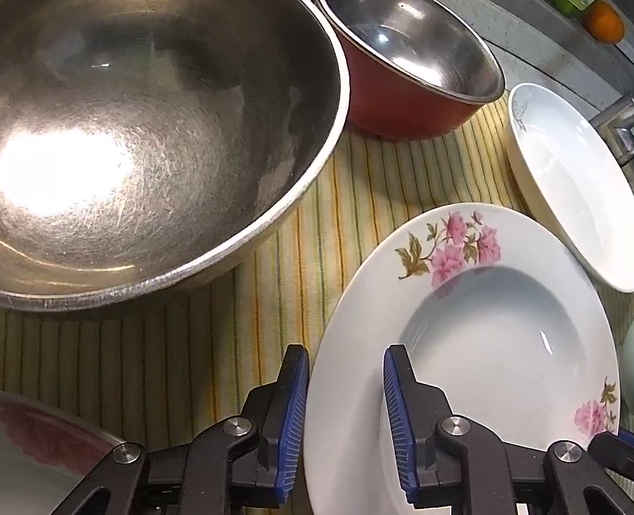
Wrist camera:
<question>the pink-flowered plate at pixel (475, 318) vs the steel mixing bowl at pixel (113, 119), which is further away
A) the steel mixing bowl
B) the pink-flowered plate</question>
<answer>B</answer>
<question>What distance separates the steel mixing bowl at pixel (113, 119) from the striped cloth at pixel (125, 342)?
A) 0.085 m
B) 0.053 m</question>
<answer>A</answer>
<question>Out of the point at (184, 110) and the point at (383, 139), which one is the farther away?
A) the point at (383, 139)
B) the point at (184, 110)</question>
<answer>A</answer>
